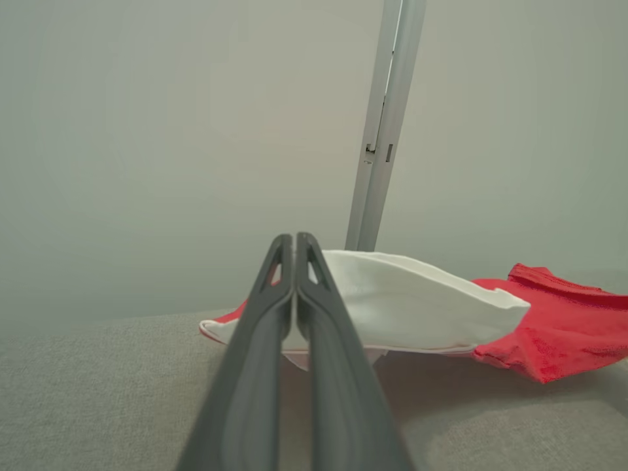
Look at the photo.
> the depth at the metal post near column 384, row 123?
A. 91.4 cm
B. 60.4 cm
B.
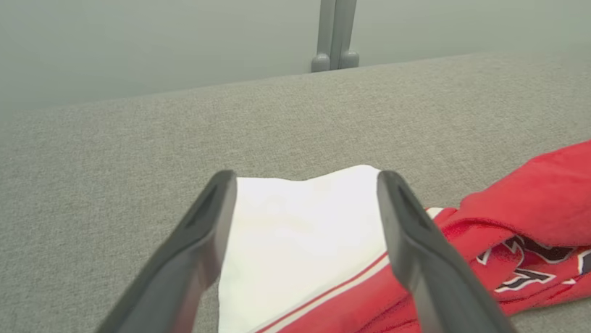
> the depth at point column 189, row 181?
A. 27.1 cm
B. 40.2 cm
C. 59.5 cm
A.
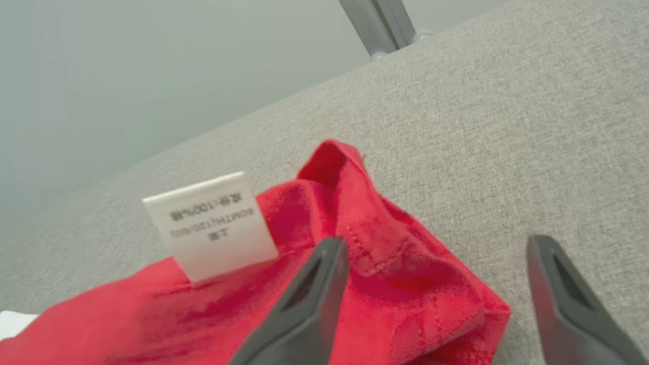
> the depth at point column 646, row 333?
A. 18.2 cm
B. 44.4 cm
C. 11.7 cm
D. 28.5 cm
C.
